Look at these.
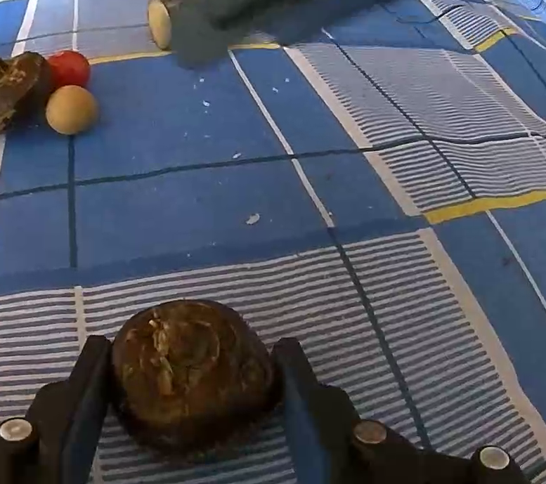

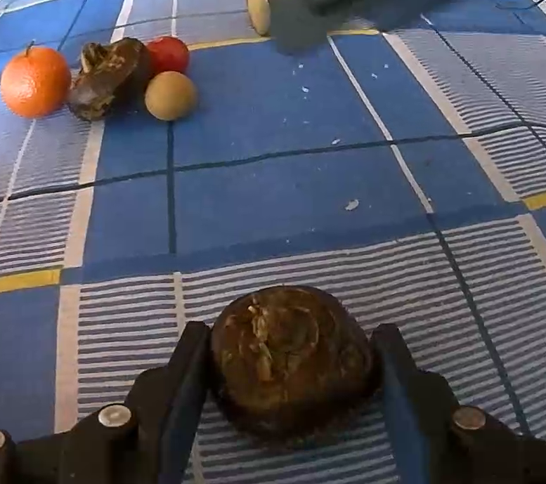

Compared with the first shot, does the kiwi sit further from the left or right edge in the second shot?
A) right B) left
B
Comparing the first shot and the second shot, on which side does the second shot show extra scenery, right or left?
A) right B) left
B
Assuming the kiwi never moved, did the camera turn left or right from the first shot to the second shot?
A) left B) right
A
